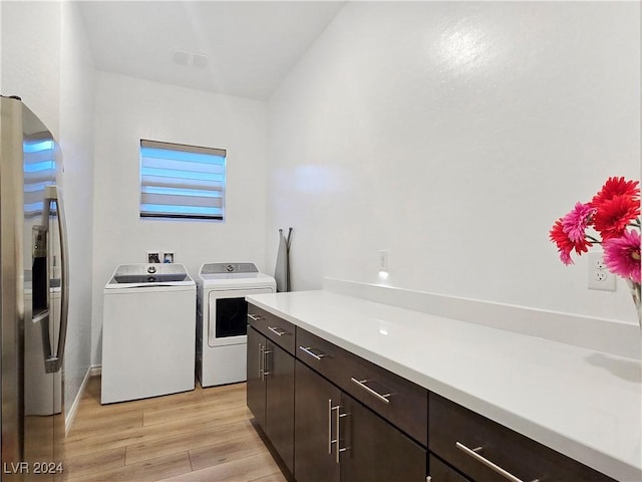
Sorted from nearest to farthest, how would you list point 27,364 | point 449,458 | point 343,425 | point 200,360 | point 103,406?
point 449,458 → point 27,364 → point 343,425 → point 103,406 → point 200,360

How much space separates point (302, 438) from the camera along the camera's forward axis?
1544mm

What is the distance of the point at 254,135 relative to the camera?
3.89m

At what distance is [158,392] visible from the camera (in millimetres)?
2771

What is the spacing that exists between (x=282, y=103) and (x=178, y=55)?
3.29 ft

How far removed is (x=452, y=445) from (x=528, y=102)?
1.15 meters

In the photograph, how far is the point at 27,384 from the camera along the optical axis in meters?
1.04

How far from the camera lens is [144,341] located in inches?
108

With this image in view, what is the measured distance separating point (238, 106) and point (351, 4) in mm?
1861

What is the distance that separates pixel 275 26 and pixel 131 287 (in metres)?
2.26

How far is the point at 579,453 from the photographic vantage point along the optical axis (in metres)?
0.57

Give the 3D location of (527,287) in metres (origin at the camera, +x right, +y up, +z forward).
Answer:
(0.73, -0.17, 1.24)

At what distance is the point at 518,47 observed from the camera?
128cm

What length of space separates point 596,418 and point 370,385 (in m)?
0.60

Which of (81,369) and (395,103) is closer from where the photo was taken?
(395,103)

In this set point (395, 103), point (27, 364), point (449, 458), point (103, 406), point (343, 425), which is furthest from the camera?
point (103, 406)

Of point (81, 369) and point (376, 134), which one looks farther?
point (81, 369)

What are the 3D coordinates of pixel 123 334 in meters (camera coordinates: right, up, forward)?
(-1.51, -0.72, 2.67)

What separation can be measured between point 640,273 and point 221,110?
376cm

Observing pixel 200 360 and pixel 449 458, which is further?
pixel 200 360

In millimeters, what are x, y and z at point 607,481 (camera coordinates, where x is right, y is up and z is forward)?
(450, -377, 548)

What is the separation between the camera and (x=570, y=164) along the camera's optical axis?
113 cm

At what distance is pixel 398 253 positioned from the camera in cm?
187
